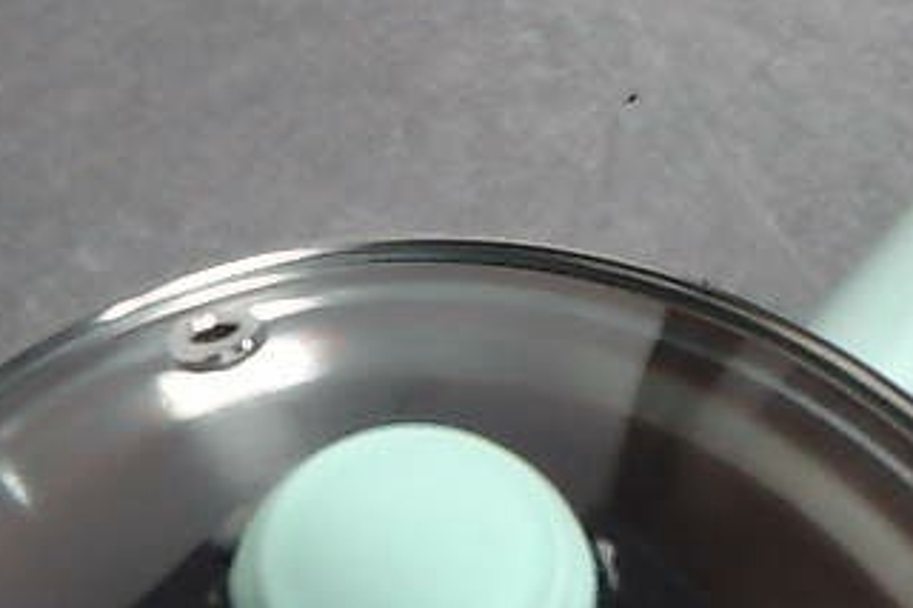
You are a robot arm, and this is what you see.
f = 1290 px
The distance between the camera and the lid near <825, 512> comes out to 7 in.
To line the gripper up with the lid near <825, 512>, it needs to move 2 in to the right.
